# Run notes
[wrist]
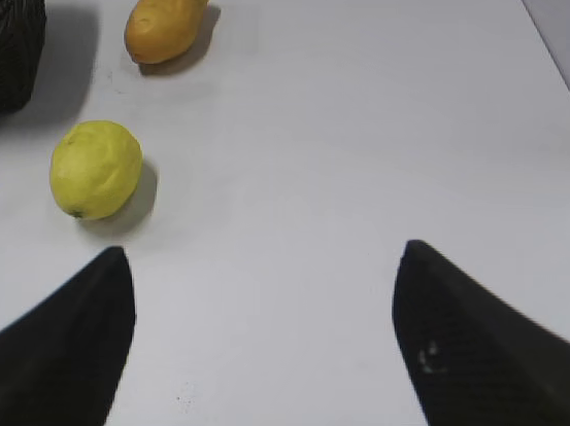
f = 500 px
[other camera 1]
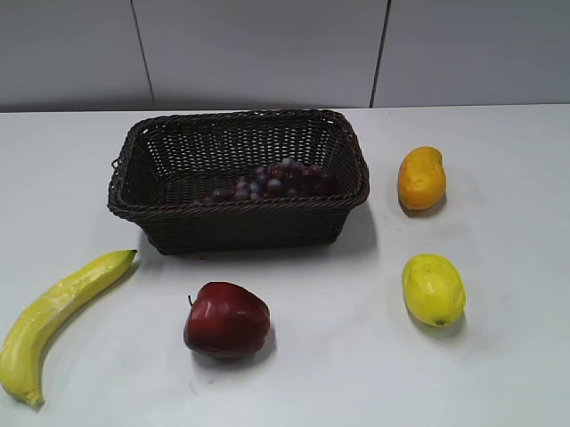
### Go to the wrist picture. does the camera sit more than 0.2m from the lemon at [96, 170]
yes

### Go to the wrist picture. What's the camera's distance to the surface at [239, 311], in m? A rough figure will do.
0.36m

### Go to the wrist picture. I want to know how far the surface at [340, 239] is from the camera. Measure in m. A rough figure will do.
0.39m

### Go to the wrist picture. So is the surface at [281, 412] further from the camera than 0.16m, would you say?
yes

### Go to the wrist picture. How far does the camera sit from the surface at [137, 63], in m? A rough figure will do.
0.50m

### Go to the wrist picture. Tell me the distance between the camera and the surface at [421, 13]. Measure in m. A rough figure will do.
0.54m

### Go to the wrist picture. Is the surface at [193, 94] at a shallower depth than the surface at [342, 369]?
no

